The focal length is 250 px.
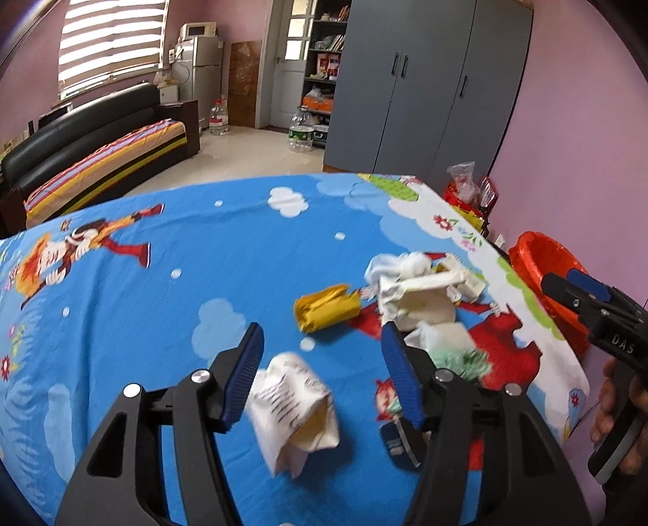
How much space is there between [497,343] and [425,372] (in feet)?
0.760

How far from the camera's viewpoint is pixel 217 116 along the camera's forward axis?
2.395 meters

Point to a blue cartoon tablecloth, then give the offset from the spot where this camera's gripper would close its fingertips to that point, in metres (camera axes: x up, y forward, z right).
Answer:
(203, 259), offset (0.042, 0.135, -0.138)

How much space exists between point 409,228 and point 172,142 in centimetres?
208.7

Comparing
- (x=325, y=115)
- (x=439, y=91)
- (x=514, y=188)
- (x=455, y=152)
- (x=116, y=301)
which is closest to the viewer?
(x=116, y=301)

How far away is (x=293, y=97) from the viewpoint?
257.5 centimetres

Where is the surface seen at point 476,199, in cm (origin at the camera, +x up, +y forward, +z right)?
(45.1, 141.9, 104.5)

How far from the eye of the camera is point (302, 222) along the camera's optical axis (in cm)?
33.9

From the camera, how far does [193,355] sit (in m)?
0.185

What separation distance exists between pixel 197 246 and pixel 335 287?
0.180 metres

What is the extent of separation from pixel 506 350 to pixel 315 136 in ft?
8.006

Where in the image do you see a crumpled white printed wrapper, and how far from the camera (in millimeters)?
(294, 405), 120 millimeters

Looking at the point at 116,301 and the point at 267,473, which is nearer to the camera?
the point at 267,473

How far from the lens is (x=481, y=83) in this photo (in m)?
1.012

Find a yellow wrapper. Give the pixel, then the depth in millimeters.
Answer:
(326,308), 210 millimeters

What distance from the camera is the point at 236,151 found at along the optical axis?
6.907 ft

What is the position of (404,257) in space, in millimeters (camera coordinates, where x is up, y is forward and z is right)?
(10, 270, 91)

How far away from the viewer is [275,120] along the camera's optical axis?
285.6cm

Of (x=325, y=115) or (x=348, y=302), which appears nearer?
(x=348, y=302)

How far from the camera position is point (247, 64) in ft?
7.242
